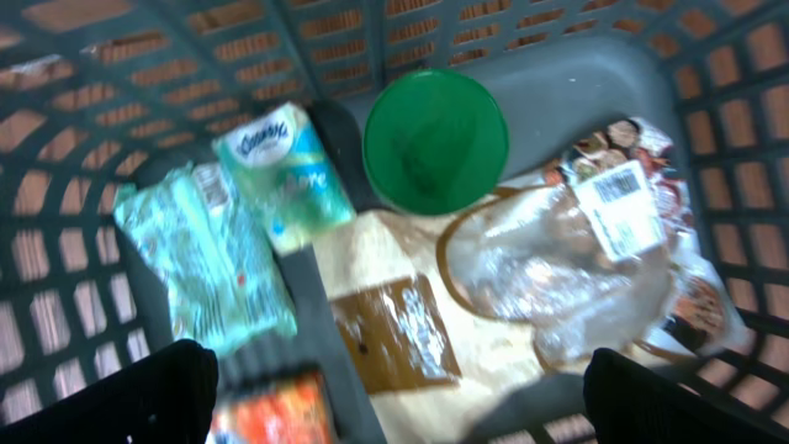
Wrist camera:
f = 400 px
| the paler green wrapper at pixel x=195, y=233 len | 0.107m |
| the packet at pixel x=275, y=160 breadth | 0.053m |
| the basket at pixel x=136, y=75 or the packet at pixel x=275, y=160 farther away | The packet |
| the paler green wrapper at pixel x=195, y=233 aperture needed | 0.062m |
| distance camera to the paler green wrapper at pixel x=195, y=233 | 0.235m |
